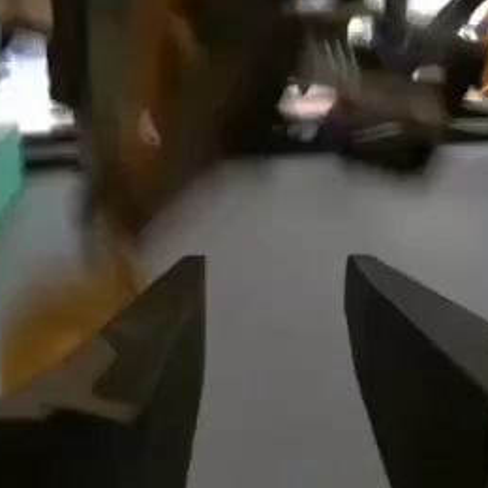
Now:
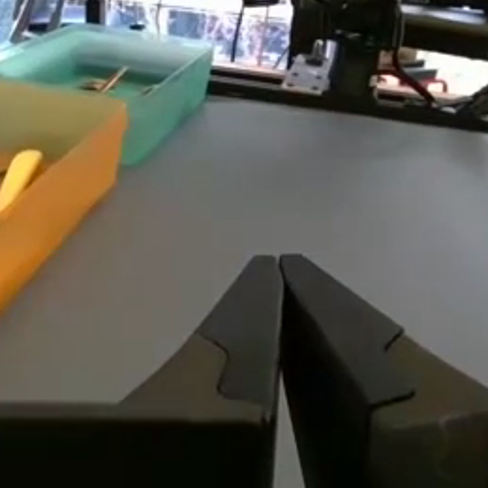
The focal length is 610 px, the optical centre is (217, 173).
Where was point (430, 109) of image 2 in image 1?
[286, 139]
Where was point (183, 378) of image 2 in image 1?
on the gripper
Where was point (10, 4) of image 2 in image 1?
out of view
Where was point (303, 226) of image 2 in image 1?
hidden
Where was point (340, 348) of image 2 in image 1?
on the gripper
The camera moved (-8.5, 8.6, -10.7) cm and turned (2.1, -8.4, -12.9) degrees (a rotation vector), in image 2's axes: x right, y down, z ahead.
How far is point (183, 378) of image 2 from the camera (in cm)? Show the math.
Same point in image 1: it moves with the camera, so can't triangulate
Depth ≈ 6.2 cm
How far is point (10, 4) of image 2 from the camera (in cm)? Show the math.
Same point in image 1: out of view, so can't triangulate
Depth ≈ 326.7 cm
